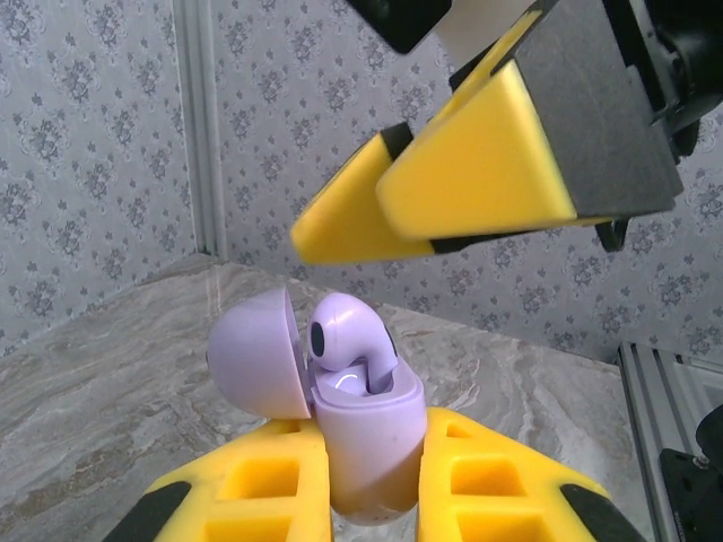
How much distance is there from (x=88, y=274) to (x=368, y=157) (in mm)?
609

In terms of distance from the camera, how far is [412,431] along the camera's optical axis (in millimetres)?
75

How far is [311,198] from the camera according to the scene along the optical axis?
0.755 m

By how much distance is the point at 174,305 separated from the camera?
0.648 meters

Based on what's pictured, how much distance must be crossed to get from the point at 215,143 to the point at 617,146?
0.771 m

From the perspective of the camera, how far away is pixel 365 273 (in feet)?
2.544

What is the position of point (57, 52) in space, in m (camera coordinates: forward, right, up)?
(0.528, -0.374, 0.264)

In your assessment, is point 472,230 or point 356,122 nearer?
point 472,230

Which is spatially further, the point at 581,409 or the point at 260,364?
the point at 581,409

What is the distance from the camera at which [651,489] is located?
1.409ft

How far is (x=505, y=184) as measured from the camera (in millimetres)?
93

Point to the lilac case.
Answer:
(366, 440)

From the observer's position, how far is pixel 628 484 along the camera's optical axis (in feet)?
1.418

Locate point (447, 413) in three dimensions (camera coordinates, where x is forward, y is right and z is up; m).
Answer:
(0.084, 0.015, -0.027)

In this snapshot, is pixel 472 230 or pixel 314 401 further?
pixel 472 230

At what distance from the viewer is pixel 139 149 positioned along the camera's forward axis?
67.0 centimetres

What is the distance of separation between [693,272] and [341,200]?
60.8cm

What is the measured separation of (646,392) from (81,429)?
651 mm
